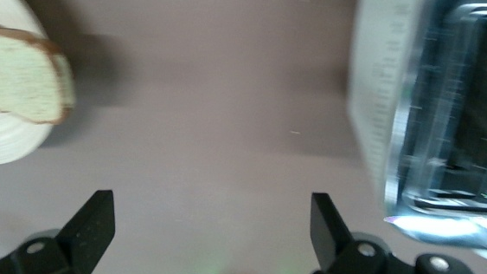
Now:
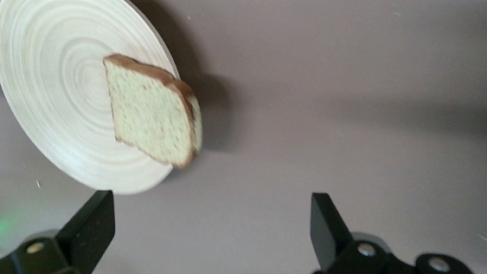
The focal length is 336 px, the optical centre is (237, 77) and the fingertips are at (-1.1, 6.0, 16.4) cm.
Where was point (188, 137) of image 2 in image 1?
[57, 93]
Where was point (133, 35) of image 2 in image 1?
out of view
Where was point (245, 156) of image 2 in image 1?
[134, 108]
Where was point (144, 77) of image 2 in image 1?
[7, 40]
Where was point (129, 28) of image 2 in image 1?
out of view
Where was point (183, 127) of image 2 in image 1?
[51, 84]
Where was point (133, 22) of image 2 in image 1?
out of view
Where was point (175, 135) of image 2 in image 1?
[44, 93]
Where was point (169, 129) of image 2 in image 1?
[38, 88]
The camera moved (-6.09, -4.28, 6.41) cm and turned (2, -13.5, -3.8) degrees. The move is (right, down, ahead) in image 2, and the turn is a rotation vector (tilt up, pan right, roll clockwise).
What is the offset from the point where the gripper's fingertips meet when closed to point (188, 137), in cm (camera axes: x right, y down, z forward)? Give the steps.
Same point in image 1: (57, 93)
Lens distortion: small
Without the rotation = (57, 93) rotated by (-2, 13.5, 3.8) degrees = (148, 94)
Shift in y = 94 - 137 = -43 px
Pixels from centre = 94 - 77 = 17 px
Depth = (focal length × move down - pixels from centre × move ahead) / shift = (336 × (-4.28) - 17 × 6.41) / (-43) = (-1438.08 - 108.97) / (-43) = -1547.05 / (-43) = 36.0 cm
Right of the camera = (x - centre x) × depth / focal length = (188 - 237) × 36.0 / 336 = -5.2 cm
Down from the camera = (y - centre y) × depth / focal length = (137 - 77) × 36.0 / 336 = 6.4 cm
Offset = (right, down, depth) - fingertips = (-5.2, 6.4, 36.0) - (-1.1, 6.0, 16.4) = (-4.1, 0.4, 19.6) cm
Between the fingers? no
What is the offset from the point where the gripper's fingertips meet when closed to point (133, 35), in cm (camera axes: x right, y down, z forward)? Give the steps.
Same point in image 1: out of view, so can't triangulate
Depth by eye ≈ 38.0 cm
Right of the camera = (x - centre x) × depth / focal length = (133 - 237) × 38.0 / 336 = -11.8 cm
Down from the camera = (y - centre y) × depth / focal length = (35 - 77) × 38.0 / 336 = -4.8 cm
Offset = (right, down, depth) - fingertips = (-11.8, -4.8, 38.0) - (-1.1, 6.0, 16.4) = (-10.7, -10.8, 21.6) cm
Between the fingers? no
